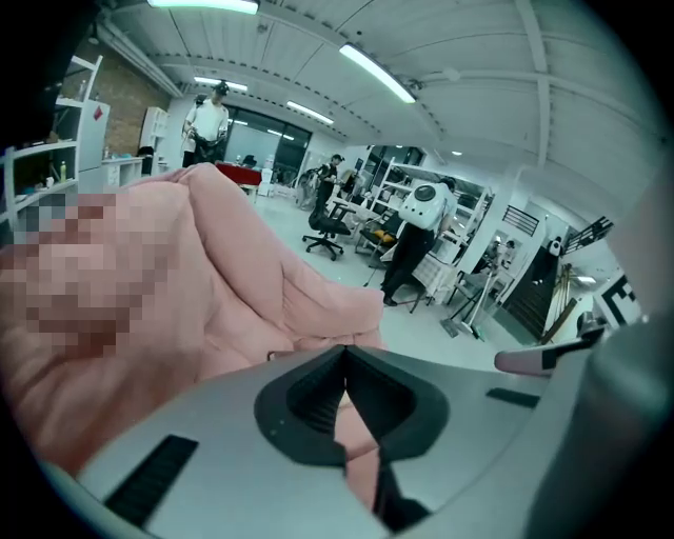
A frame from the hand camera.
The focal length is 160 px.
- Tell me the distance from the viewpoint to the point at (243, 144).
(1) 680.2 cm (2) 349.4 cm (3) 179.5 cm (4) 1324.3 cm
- 2
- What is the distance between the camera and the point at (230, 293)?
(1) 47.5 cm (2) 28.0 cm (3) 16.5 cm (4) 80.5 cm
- 2
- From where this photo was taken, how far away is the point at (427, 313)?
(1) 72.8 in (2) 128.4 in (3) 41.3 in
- 1
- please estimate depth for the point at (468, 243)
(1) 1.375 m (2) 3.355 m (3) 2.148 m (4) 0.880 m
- 3
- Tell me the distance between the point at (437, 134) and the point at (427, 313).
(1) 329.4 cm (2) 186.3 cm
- 1
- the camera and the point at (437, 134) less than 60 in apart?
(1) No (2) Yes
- 1
